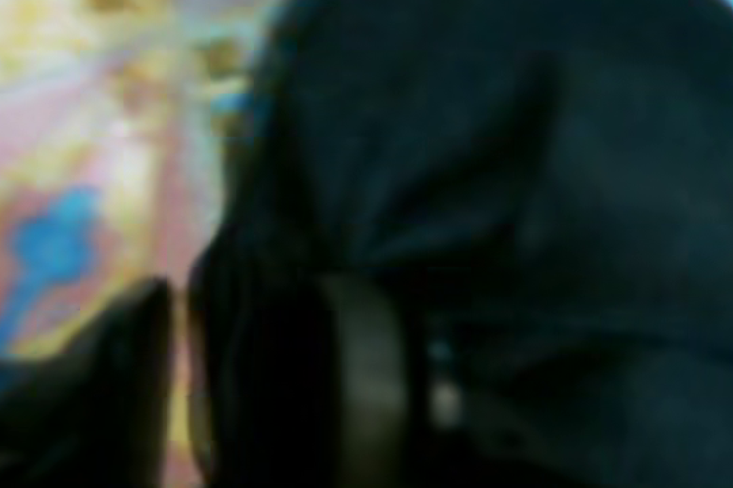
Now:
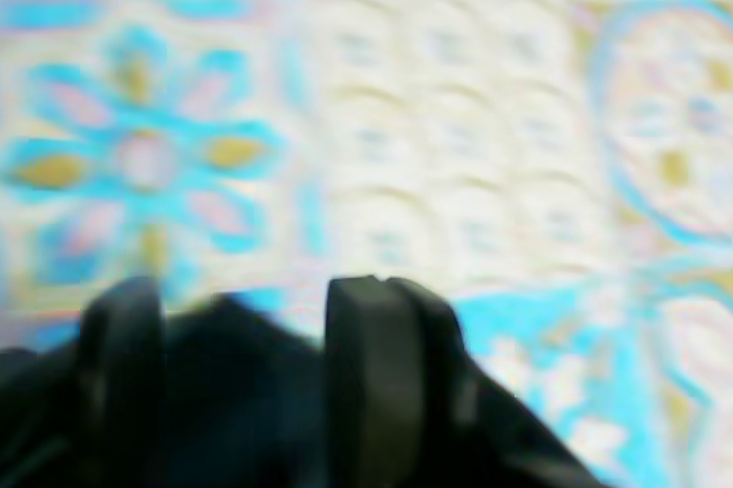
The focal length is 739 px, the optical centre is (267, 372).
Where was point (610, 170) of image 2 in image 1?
out of view
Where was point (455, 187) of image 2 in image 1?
out of view
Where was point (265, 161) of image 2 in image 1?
out of view
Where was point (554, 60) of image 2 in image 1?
out of view
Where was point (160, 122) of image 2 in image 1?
out of view
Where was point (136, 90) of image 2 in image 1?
out of view
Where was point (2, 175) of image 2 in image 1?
out of view
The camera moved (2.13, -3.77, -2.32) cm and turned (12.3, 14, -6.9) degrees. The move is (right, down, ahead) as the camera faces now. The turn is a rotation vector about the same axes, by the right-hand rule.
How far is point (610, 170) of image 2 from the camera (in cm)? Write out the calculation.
Same point in image 1: out of view, so can't triangulate
Depth by eye ≈ 22.2 cm
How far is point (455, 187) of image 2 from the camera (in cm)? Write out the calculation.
Same point in image 1: out of view, so can't triangulate
Depth by eye ≈ 20.3 cm
